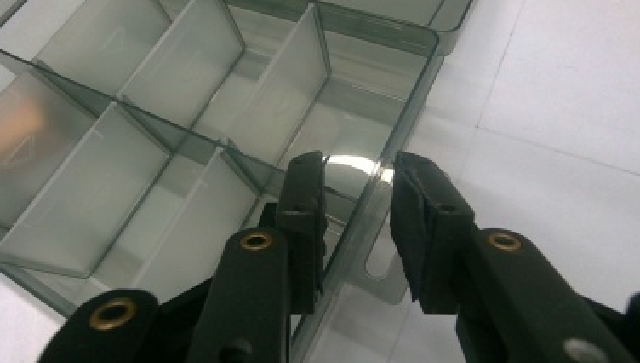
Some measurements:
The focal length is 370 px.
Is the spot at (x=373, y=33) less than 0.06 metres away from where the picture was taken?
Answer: No
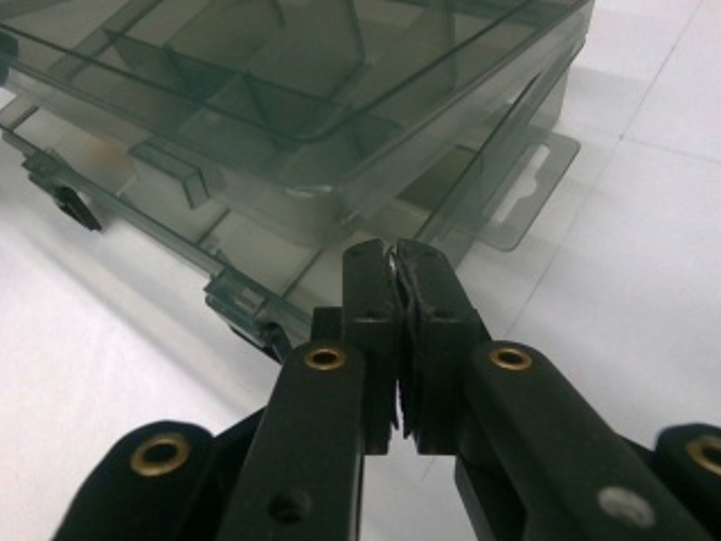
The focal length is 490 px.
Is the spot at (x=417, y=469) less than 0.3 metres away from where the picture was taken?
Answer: Yes
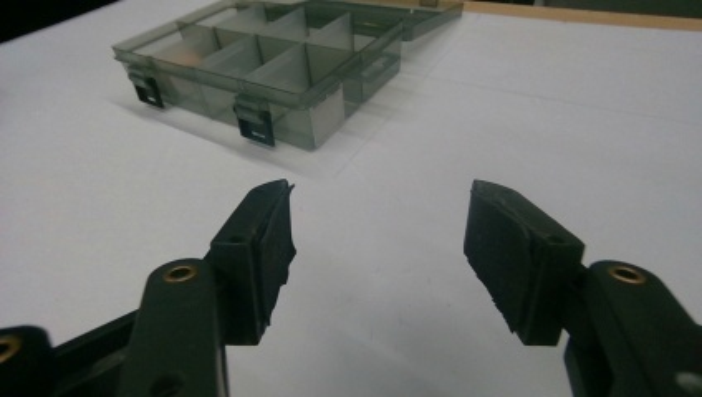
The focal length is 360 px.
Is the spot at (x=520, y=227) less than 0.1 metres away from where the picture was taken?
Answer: Yes
